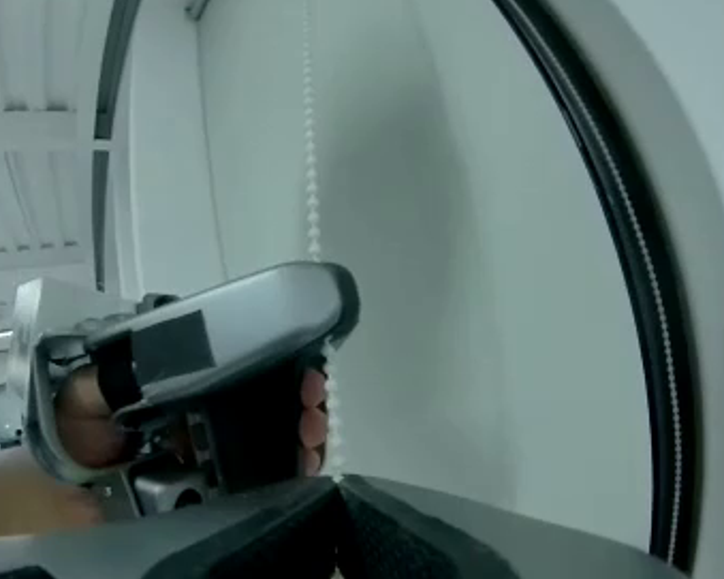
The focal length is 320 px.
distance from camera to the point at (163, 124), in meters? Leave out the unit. 0.745
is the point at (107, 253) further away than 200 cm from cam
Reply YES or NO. YES
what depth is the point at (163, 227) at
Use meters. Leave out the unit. 0.683
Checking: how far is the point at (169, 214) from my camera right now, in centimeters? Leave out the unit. 70.2
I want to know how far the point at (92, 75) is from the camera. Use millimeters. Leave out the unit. 1064
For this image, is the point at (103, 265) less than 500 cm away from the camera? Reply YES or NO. YES
